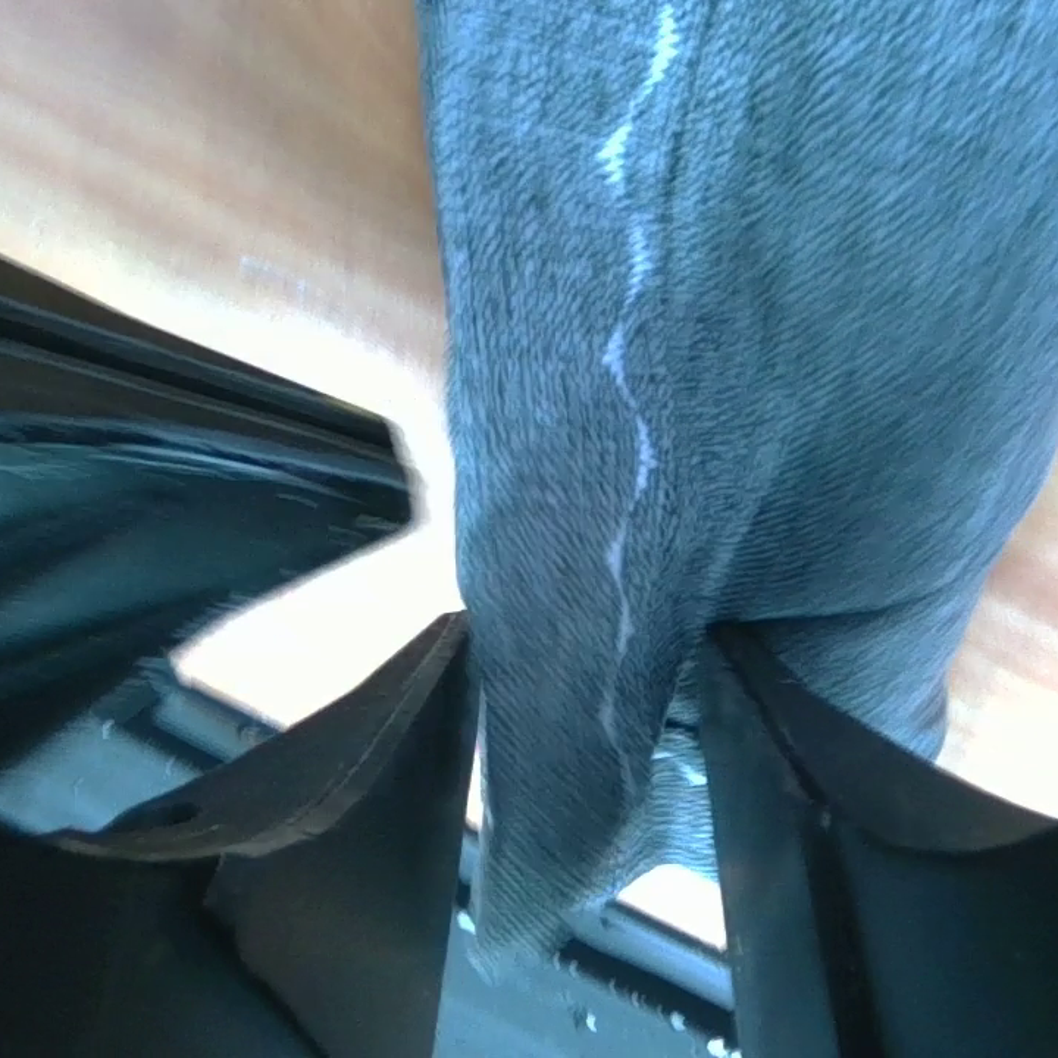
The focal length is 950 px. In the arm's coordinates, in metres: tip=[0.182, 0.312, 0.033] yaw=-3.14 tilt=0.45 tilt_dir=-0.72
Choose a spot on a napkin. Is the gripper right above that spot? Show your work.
Napkin: pixel (766, 287)
Where the gripper would land: (586, 634)
Gap right in the image ~ 0.024 m
Gap up in the image ~ 0.061 m
Image right, in the arm's axes = (cos(yaw), sin(yaw)) = (cos(-3.14), sin(-3.14)) = (-1.000, -0.002)
Image up, in the arm's axes = (-sin(yaw), cos(yaw)) = (0.002, -1.000)
Move = gap right * image right + gap up * image up = 0.024 * (-1.000, -0.002) + 0.061 * (0.002, -1.000) = (-0.024, -0.061) m
Target = tip + move = (0.182, 0.312) + (-0.024, -0.061) = (0.158, 0.251) m
Distance to move = sqrt((-0.024)**2 + (-0.061)**2) = 0.066 m
Lined up (within 0.02 m)? 0.066 >= 0.02, so no
